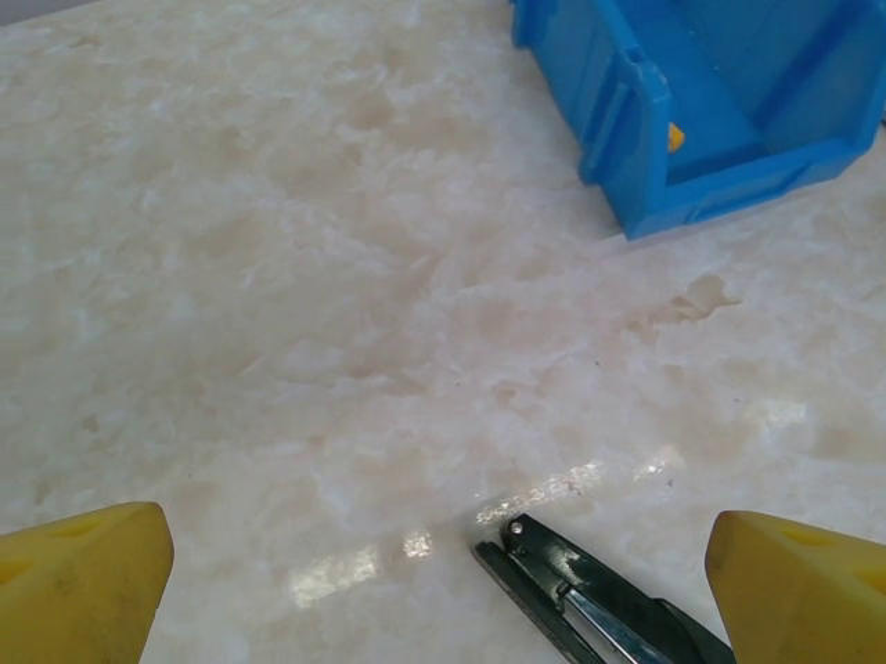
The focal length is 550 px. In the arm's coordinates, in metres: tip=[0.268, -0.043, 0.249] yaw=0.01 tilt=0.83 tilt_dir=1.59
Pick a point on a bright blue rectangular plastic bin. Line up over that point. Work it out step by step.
Bright blue rectangular plastic bin: pixel (770, 86)
Going straight down, the gripper lands at: (440, 544)
Offset right in the image ≈ 0.231 m
Offset up in the image ≈ 0.300 m
Image right, in the arm's axes = (cos(yaw), sin(yaw)) = (cos(0.01), sin(0.01)) = (1.000, 0.010)
Image up, in the arm's axes = (-sin(yaw), cos(yaw)) = (-0.010, 1.000)
Move = offset right · image right + offset up · image up = 0.231 · (1.000, 0.010) + 0.300 · (-0.010, 1.000) = (0.228, 0.302) m
Target = tip + move = (0.268, -0.043) + (0.228, 0.302) = (0.496, 0.259) m
Length of the move = √(0.228² + 0.302²) = 0.378 m
Lined up to begin with (within 0.02 m)? 0.378 ≥ 0.02, so no
